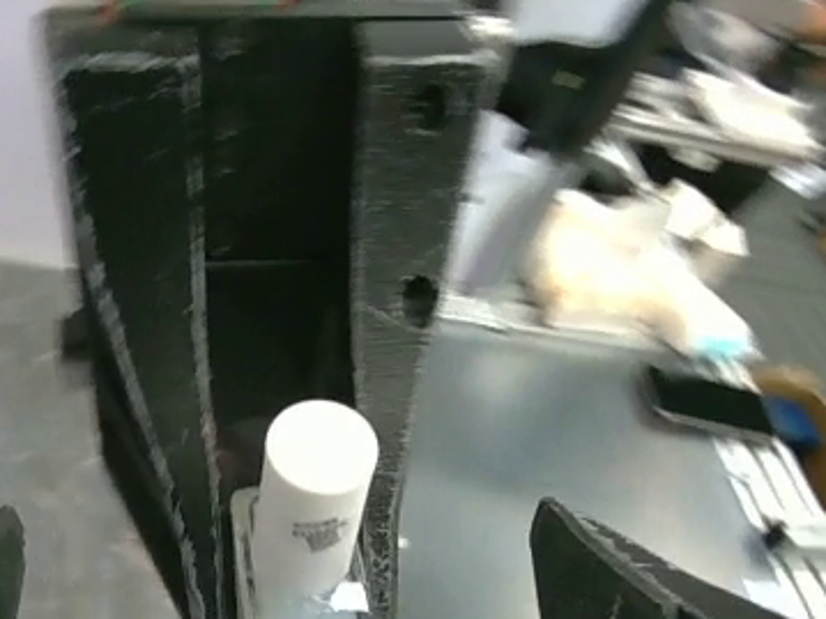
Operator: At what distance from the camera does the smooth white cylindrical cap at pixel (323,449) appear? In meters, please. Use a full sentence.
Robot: The distance between the lens and the smooth white cylindrical cap at pixel (323,449) is 0.123 meters.
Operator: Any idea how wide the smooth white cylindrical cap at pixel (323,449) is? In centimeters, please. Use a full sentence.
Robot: The physical width of the smooth white cylindrical cap at pixel (323,449) comes out to 1.4 centimeters.
